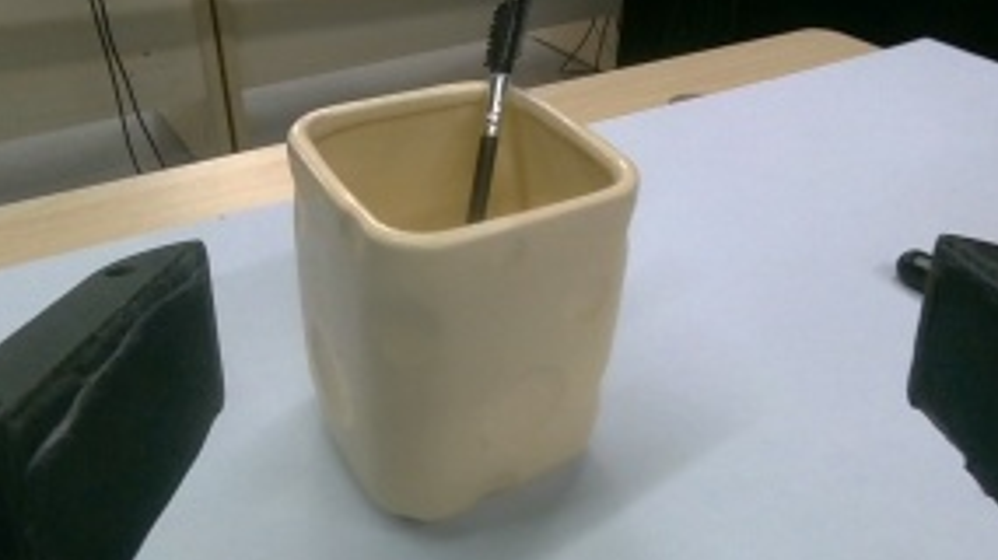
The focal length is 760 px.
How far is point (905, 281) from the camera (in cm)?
35.0
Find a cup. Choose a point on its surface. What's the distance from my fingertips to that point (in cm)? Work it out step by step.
Where the fingertips would meet: pixel (556, 270), depth ≈ 11.4 cm
Cup: pixel (460, 313), depth ≈ 18.6 cm
Ahead = object depth - fingertip depth = 18.6 - 11.4 = 7.2 cm
Right of the fingertips ≈ -1.7 cm
Down from the fingertips ≈ 1.5 cm
Total distance = sqrt(ahead^2 + right^2 + down^2) = sqrt(7.2^2 + (-1.7)^2 + 1.5^2) = 7.5 cm
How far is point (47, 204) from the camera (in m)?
0.41
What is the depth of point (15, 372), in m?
0.06
